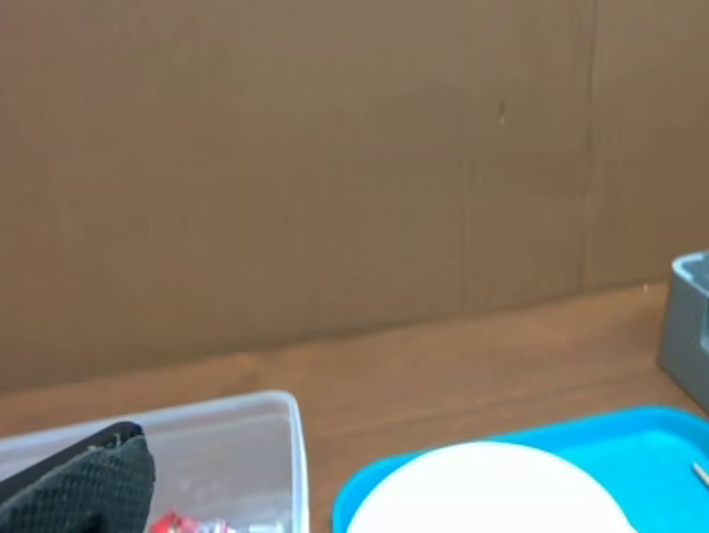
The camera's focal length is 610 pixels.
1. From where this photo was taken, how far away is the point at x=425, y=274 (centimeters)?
67.1
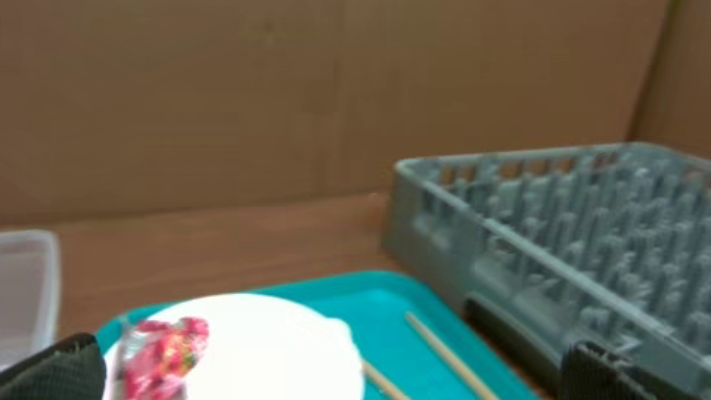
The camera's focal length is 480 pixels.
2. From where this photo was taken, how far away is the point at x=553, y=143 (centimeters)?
89.4
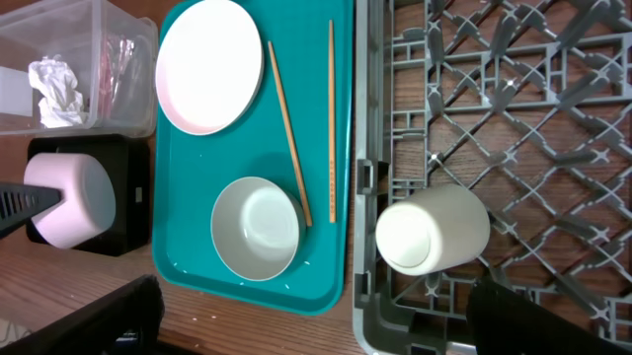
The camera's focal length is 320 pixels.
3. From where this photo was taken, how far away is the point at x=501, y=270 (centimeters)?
29.6
